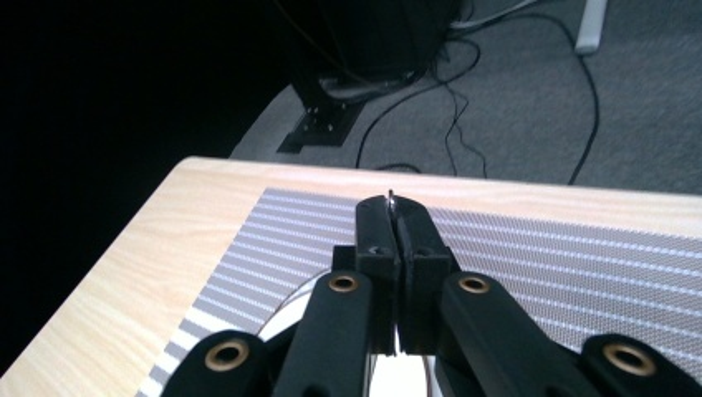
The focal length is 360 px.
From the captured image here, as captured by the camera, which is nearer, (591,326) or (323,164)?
(591,326)

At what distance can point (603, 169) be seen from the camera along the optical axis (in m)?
0.964

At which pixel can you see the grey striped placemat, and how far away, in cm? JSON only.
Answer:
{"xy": [532, 255], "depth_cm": 25.7}

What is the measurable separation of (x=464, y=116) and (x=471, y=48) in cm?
41.4

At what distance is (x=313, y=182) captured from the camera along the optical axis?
396 millimetres

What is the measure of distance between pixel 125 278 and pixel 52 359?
0.342 ft

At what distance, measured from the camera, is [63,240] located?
2.819ft

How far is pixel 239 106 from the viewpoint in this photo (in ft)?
4.299

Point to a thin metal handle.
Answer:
(389, 197)

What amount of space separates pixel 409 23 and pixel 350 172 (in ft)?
3.755

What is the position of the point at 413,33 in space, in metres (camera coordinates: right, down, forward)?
(0.236, -0.619, 1.350)

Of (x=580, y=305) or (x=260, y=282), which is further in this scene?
(x=260, y=282)

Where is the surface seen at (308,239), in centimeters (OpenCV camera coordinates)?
(-4.0, 4.0, 34.9)

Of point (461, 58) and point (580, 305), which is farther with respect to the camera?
point (461, 58)

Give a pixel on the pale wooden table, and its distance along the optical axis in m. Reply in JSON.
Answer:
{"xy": [125, 267], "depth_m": 0.437}

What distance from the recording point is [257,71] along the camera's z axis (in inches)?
53.87

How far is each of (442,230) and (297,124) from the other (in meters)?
1.418

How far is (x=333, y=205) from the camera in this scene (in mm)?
363

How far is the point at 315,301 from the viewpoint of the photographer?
0.216ft

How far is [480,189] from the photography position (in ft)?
1.007
